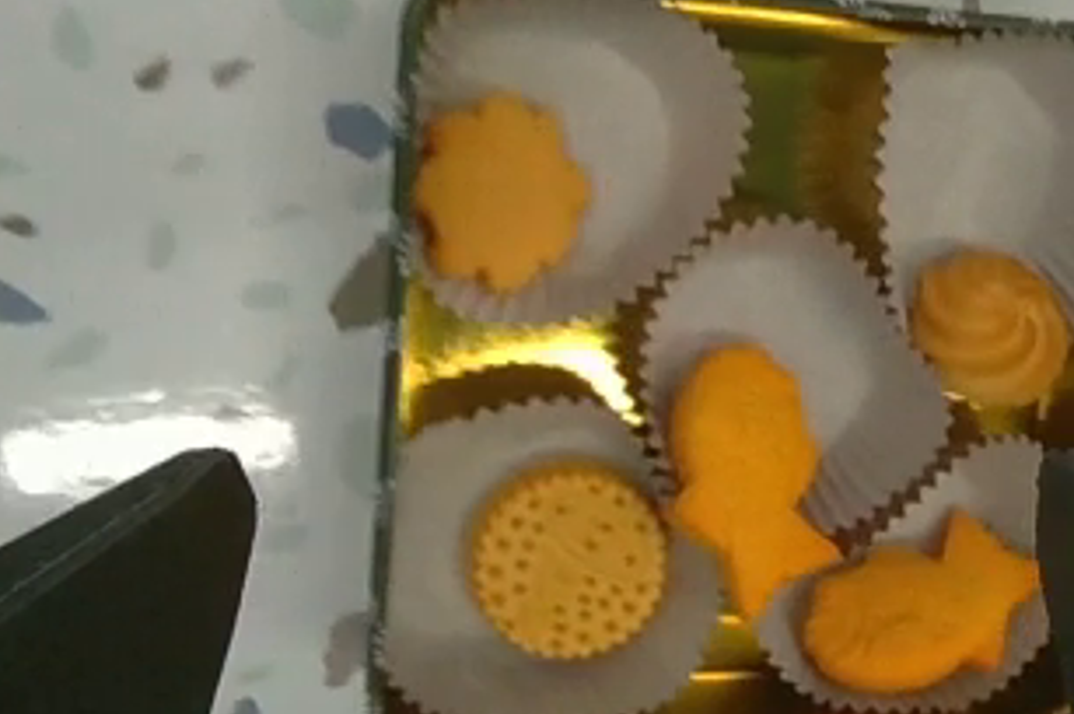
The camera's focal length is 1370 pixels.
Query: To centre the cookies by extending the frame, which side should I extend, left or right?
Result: Right
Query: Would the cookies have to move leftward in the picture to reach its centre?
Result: Yes
